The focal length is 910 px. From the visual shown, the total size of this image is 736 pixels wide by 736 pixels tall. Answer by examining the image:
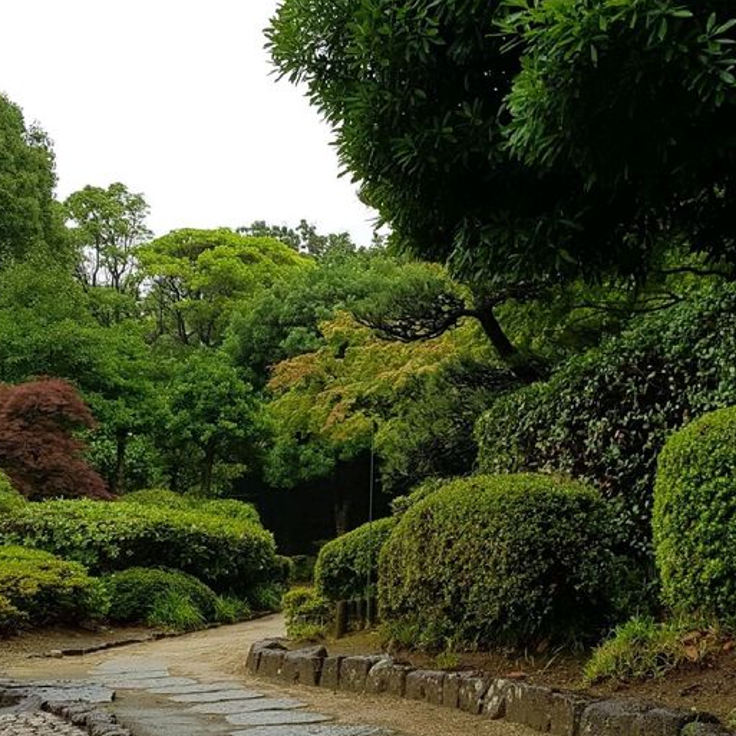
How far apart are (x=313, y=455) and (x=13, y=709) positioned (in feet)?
49.6

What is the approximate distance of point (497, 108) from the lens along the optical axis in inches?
245

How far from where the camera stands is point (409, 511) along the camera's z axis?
6692mm

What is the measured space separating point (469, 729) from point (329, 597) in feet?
12.9

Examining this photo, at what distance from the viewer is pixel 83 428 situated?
16147mm

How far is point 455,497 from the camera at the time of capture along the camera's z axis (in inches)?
239

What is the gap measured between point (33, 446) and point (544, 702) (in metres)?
11.5

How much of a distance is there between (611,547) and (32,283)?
1573cm

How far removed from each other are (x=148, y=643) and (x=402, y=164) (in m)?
6.79

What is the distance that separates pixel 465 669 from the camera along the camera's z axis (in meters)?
5.34

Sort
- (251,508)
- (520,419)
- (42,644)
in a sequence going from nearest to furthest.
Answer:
(520,419) → (42,644) → (251,508)

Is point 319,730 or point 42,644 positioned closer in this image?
point 319,730

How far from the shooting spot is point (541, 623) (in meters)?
5.32

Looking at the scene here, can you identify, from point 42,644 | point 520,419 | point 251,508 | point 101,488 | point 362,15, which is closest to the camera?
point 362,15

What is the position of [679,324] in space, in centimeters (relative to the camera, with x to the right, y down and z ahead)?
(197, -27, 580)

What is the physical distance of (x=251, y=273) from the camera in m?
27.4

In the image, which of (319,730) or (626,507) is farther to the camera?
(626,507)

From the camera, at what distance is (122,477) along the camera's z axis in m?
19.2

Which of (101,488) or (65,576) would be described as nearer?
(65,576)

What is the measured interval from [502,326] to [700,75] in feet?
18.5

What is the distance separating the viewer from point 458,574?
226 inches

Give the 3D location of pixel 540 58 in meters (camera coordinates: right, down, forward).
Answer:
(0.87, -1.56, 4.66)

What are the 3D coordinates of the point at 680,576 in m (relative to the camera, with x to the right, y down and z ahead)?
(1.53, 1.02, 4.44)
